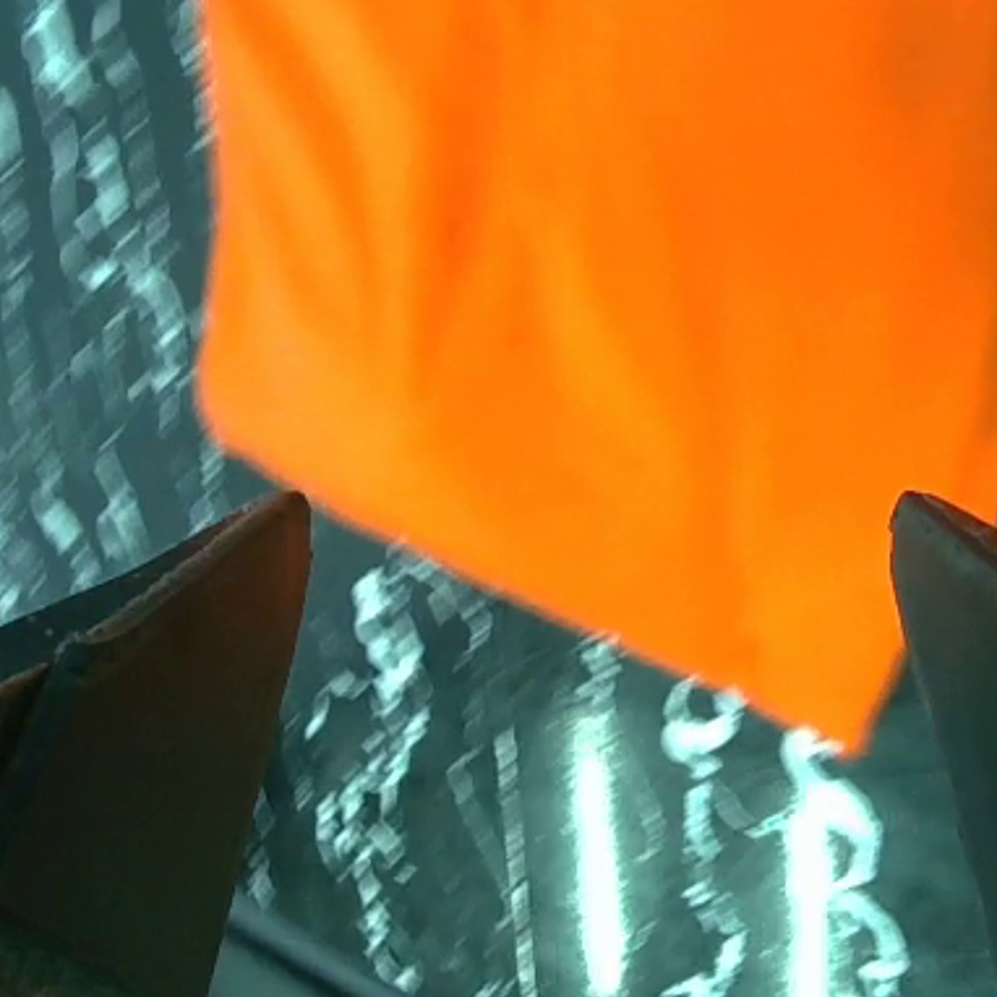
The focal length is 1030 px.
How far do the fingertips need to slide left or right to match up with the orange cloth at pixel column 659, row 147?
14 mm to the right
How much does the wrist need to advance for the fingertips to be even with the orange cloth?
114 mm
